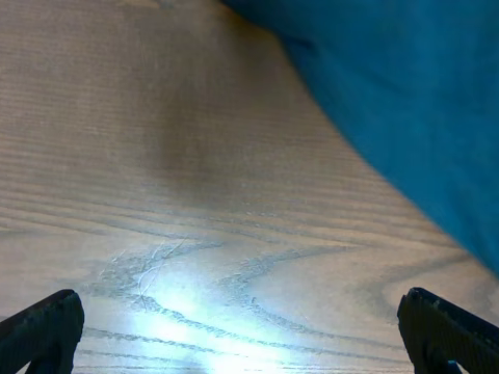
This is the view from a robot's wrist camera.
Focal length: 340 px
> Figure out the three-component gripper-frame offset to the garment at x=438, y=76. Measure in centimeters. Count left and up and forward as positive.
(-16.8, 3.1, 23.0)
